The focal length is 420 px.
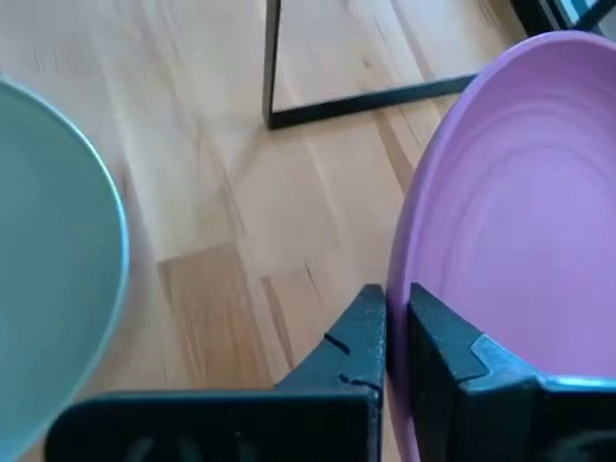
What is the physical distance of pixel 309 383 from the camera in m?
0.059

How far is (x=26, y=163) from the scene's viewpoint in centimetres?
20.6

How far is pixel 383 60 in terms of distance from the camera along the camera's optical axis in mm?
258

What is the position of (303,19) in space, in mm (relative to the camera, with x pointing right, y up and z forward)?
(-2, 130, 257)

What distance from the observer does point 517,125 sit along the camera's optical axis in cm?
13.7

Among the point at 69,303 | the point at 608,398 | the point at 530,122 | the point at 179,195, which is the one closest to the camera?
the point at 608,398

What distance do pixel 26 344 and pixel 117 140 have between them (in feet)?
0.331

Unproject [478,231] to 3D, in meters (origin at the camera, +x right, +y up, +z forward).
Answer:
(0.058, 0.000, 0.135)

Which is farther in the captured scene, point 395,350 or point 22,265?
point 22,265

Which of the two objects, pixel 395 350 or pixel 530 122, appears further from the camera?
pixel 530 122

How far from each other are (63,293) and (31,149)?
0.070m

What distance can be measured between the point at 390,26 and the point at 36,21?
0.652 feet

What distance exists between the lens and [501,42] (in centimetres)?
27.9

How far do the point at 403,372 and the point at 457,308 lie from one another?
5.2 cm

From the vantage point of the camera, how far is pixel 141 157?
21.8cm

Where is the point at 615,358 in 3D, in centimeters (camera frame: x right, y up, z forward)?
(12.2, -5.1, 15.2)

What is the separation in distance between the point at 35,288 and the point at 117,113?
9.2 centimetres

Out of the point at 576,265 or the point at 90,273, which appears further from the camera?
the point at 90,273

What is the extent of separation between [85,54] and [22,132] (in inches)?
2.12

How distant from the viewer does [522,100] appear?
135 millimetres

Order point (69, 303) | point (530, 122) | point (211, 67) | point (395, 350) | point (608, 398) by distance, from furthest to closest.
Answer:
point (211, 67), point (69, 303), point (530, 122), point (395, 350), point (608, 398)

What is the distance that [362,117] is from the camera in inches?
9.62

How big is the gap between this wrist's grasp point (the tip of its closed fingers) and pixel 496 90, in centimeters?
7.6

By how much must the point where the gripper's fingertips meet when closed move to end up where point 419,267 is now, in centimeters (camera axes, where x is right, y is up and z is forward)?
(1.0, 0.8, 1.3)

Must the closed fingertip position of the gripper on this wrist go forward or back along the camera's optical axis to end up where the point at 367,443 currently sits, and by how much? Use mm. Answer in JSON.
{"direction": "back", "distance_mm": 72}

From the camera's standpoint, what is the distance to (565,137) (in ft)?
0.485

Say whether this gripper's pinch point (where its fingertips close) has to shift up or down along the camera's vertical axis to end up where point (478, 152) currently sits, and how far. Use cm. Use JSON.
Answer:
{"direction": "up", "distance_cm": 4.5}
